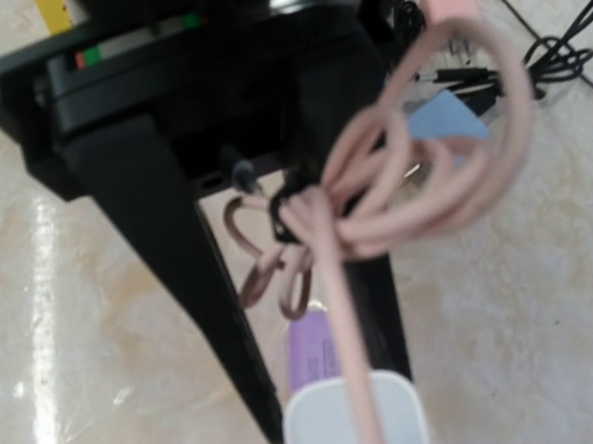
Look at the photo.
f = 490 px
Query: How much is the distance from the spot at pixel <162, 373> to the spot at pixel <577, 387> in centimetres? Just the number.
Result: 23.3
Query: The spot at pixel <156, 433> and the spot at pixel <284, 301>: which of them is farther from the lens?
Result: spot at pixel <156, 433>
Query: Figure out whether the spot at pixel <577, 387> or the spot at pixel <473, 65> is nearer the camera.
Result: spot at pixel <577, 387>
Query: Quick check: how far is the spot at pixel <558, 292> from the spot at pixel <284, 301> in centimetres? Just the number.
Result: 22.8
Query: Camera-to-spot at pixel <35, 276> range in centimetres? Just the number.
Result: 26.1
Query: Tell me the distance from the viewpoint to the spot at pixel <162, 373>. (in centimetres) Just the number.
Result: 24.5
Query: I want to know how far the spot at pixel <558, 292> is from the camera. (in centimetres) Just the number.
Result: 27.3
